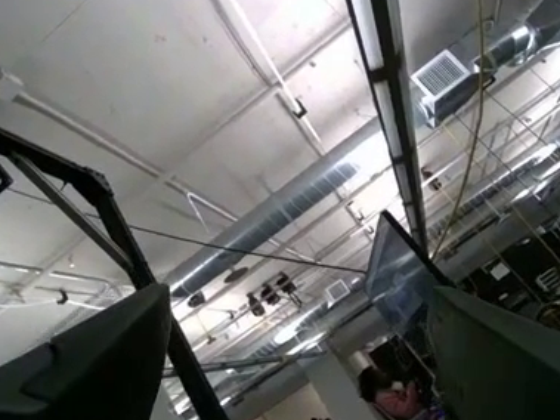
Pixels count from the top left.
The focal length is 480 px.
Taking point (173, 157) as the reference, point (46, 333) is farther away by 85 cm.
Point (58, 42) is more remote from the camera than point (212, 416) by 128 cm.
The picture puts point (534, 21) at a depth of 381 cm.
